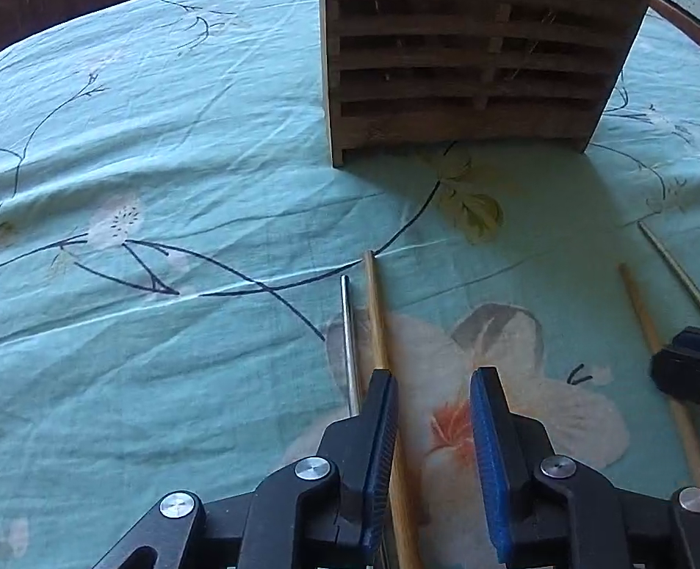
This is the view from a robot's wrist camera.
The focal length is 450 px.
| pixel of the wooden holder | (471, 58) |
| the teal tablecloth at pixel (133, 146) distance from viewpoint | 231 millimeters |
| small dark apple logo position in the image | Not in the image |
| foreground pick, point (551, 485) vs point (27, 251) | Point (551, 485) |
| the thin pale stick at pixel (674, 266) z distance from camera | 195 millimeters |
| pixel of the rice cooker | Not in view |
